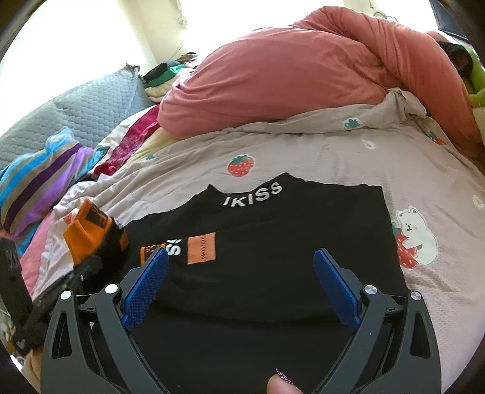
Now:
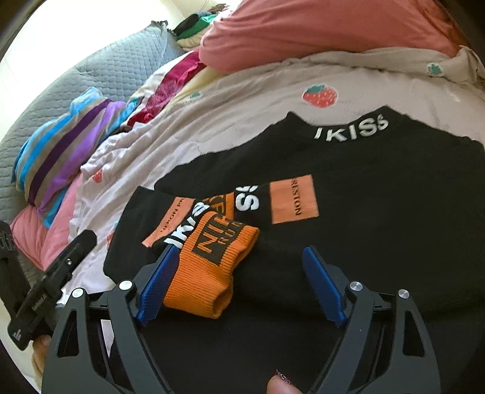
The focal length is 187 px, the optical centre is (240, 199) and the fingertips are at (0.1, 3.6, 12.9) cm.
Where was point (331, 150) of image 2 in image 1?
[234, 213]
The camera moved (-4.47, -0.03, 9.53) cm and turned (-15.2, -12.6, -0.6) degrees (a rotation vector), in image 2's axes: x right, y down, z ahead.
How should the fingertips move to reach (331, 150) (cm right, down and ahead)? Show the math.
In image 1: (234, 213)
Lens distortion: too large to triangulate
Depth ≈ 17.0 cm
Right of the camera ≈ 9.3 cm
Down from the camera ≈ -5.0 cm
From the fingertips = (right, down, depth) − fingertips = (9.3, -5.0, 17.0) − (0.1, 3.6, 12.9) = (9.2, -8.6, 4.1) cm
Between the fingers? no
